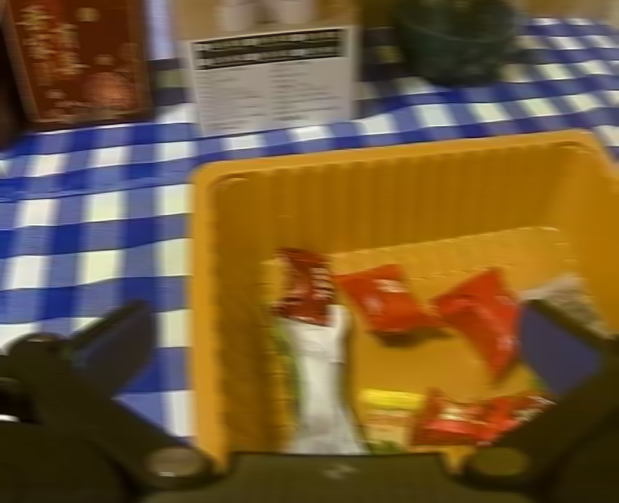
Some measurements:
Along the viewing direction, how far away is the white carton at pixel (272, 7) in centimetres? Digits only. 35.7
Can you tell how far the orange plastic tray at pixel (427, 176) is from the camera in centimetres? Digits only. 33.7
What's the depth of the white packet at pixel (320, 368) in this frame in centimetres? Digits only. 28.3
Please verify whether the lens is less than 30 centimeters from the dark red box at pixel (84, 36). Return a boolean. false
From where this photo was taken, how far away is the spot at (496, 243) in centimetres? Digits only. 36.3
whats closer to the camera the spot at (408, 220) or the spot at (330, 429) spot at (330, 429)
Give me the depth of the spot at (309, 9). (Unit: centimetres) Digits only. 36.3
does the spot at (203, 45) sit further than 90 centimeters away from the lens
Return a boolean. false
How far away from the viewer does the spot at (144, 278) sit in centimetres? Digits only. 34.4
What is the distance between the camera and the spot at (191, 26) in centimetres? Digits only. 36.1
